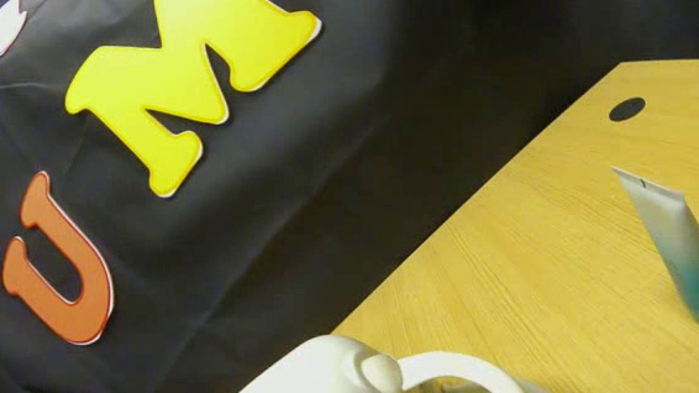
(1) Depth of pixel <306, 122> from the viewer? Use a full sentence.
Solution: The distance between the lens and pixel <306, 122> is 49.9 cm.
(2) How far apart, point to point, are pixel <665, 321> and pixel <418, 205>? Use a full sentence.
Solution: The segment joining pixel <665, 321> and pixel <418, 205> has a length of 38.3 cm.
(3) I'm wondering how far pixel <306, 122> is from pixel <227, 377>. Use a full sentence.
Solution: The direct distance between pixel <227, 377> and pixel <306, 122> works out to 48.1 cm.
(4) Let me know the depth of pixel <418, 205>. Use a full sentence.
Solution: The distance from the camera to pixel <418, 205> is 52.9 cm.
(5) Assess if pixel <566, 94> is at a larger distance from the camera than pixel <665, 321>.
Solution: yep
